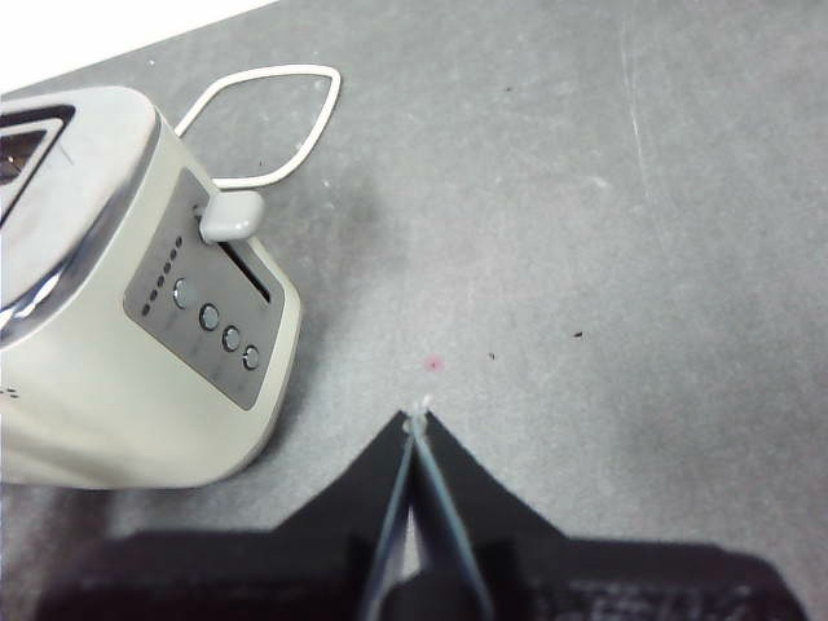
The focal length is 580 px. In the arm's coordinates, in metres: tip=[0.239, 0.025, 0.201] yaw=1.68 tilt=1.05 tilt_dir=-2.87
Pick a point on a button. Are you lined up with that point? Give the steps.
Button: pixel (210, 317)
Going straight down, the gripper lands at: (526, 598)
Gap right in the image: about -0.130 m
Gap up in the image: about 0.110 m
Image right, in the arm's axes = (cos(yaw), sin(yaw)) = (cos(1.68), sin(1.68)) = (-0.109, 0.994)
Image up, in the arm's axes = (-sin(yaw), cos(yaw)) = (-0.994, -0.109)
Move = gap right * image right + gap up * image up = -0.130 * (-0.109, 0.994) + 0.110 * (-0.994, -0.109) = (-0.095, -0.141) m
Target = tip + move = (0.239, 0.025) + (-0.095, -0.141) = (0.144, -0.116) m
Length of the move = sqrt((-0.095)^2 + (-0.141)^2) = 0.170 m
Lined up (within 0.02 m)? 0.170 >= 0.02, so no
